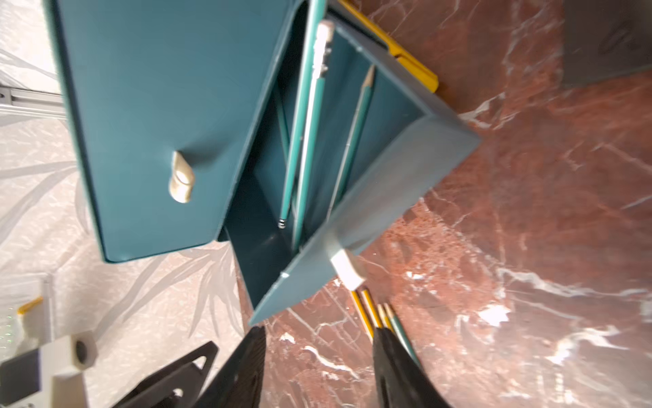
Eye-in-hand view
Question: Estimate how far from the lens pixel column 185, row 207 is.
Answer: Maybe 15.7 cm.

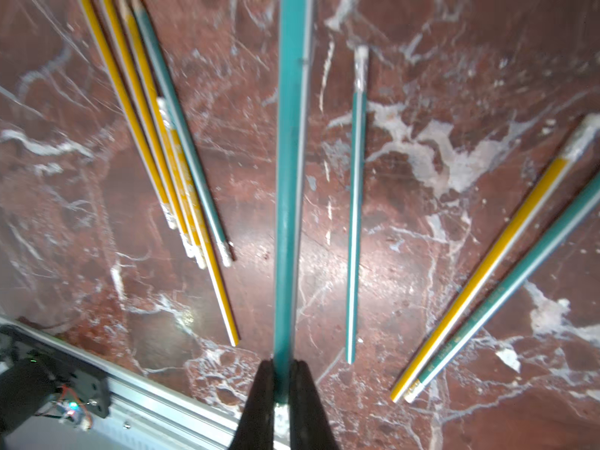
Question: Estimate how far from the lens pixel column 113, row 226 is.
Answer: Maybe 21.9 cm.

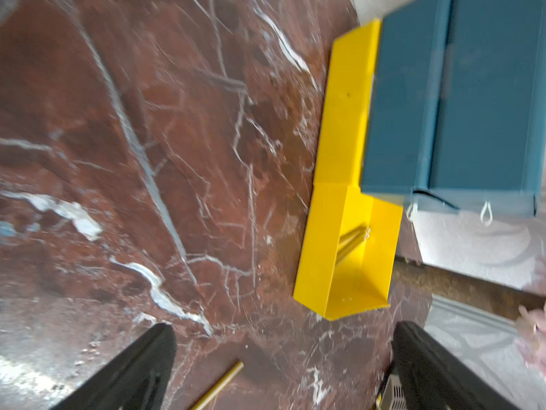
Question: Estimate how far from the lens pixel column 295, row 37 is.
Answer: Maybe 29.8 cm.

